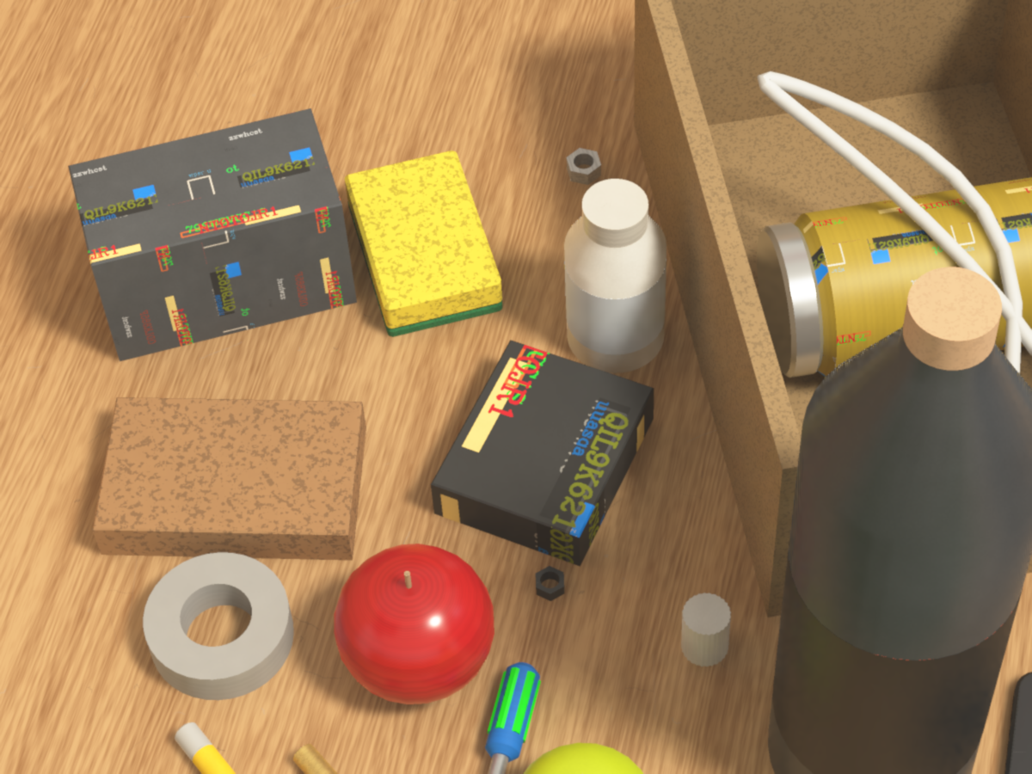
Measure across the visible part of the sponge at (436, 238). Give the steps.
Physical span ≈ 5.9 cm
Endpoints: (365, 260), (481, 225)
Apparent span = √((481 − 365)² + (260 − 225)²) = 121 px
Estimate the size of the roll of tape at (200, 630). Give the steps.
Physical span ≈ 6.4 cm
Endpoints: (148, 645), (289, 607)
Apparent span = √((289 − 148)² + (645 − 607)²) = 146 px
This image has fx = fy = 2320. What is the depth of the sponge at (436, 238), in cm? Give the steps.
Depth = focal length × physical span / apparent span = 2320 × 5.9 / 121 = 113.1 cm
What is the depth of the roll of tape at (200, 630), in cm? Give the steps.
Depth = focal length × physical span / apparent span = 2320 × 6.4 / 146 = 101.7 cm
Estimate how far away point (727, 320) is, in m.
1.012
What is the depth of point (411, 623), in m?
0.970
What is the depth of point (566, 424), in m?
1.068
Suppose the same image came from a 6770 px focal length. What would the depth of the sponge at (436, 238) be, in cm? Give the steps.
Depth = focal length × physical span / apparent span = 6770 × 5.9 / 121 = 330.1 cm
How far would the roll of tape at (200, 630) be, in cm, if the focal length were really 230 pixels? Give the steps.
Depth = focal length × physical span / apparent span = 230 × 6.4 / 146 = 10.1 cm
